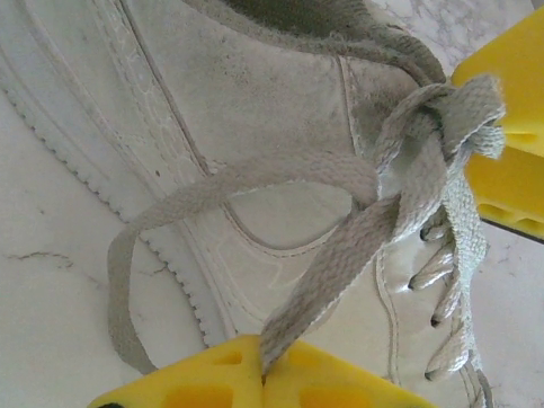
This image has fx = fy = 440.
Question: Looking at this photo, what's the depth of point (46,333)?
Answer: 127 mm

Question: Looking at this photo, what's the depth of point (324,223)?
Answer: 96 mm

Question: Looking at this photo, what's the depth of point (60,45)?
Answer: 116 mm

